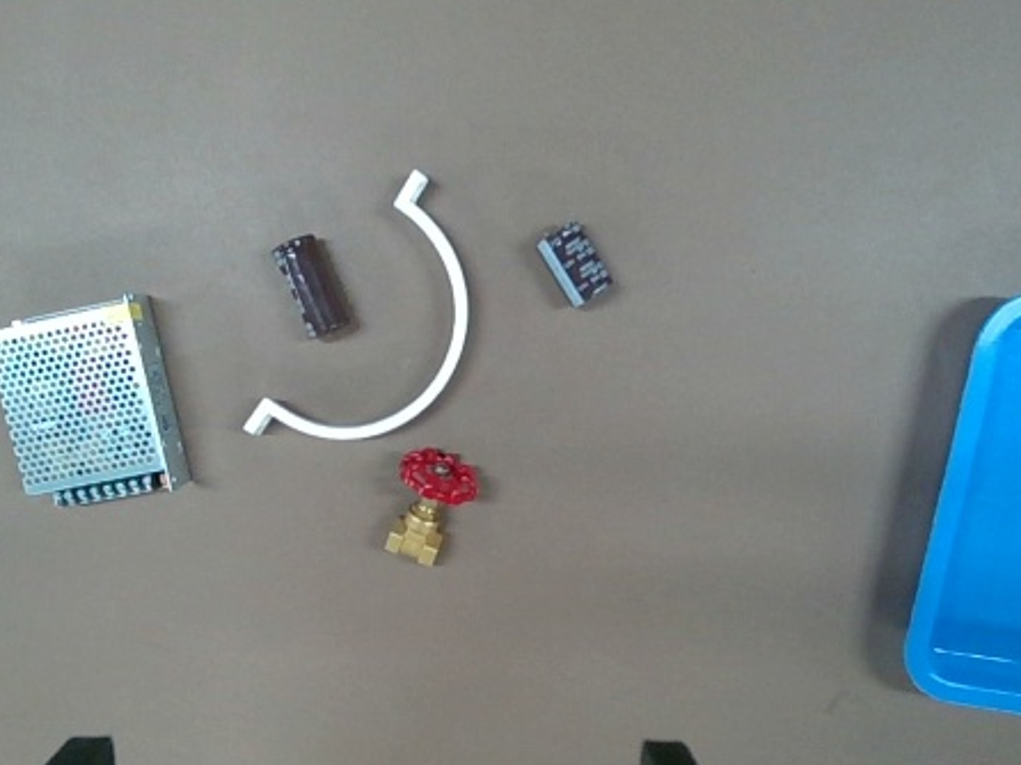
For my lab report, what is the width of the perforated metal box? I need it in m. Digits only. 0.104
The small dark chip at pixel x=571, y=255 is how far from the perforated metal box at pixel x=76, y=374? I need it in m. Digits only. 0.320
